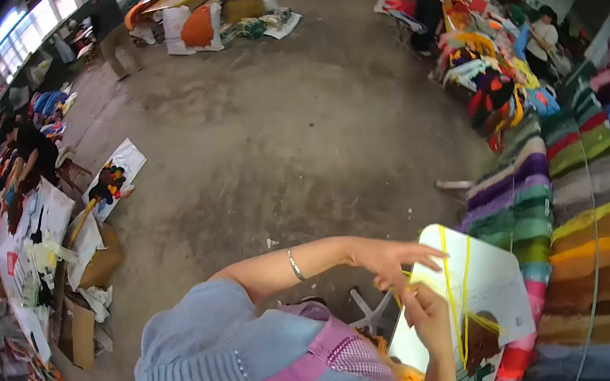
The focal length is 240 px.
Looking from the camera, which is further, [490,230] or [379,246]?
[490,230]

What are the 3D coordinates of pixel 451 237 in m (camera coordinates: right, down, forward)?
(0.376, 0.114, 0.529)

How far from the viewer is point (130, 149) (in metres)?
1.914

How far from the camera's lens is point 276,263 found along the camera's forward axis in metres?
0.370

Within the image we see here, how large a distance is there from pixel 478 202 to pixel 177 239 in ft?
6.284

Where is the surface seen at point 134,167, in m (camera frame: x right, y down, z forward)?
(-1.571, -0.255, 1.812)

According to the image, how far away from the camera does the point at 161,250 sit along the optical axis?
147.7 cm

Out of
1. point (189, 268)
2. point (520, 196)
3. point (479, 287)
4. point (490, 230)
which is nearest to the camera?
point (479, 287)

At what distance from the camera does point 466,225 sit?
3.212 feet

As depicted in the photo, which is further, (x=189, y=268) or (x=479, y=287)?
(x=189, y=268)

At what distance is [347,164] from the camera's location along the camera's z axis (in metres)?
1.806

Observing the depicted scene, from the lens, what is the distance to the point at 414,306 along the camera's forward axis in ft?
1.013

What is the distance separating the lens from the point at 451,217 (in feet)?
5.153

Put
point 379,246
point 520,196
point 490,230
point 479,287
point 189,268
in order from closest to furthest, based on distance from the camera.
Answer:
1. point 379,246
2. point 479,287
3. point 520,196
4. point 490,230
5. point 189,268

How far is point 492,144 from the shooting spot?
185.9cm

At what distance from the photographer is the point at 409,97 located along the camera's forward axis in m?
2.224

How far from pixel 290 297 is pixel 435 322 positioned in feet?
3.959

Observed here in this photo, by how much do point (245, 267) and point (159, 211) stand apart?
63.73 inches

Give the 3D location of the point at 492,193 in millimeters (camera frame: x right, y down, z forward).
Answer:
(885, -9, 892)

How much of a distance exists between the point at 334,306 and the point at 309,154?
1.105 metres

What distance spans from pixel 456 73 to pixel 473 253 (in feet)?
5.146

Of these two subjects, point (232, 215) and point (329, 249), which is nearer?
point (329, 249)

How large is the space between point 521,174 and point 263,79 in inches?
88.15
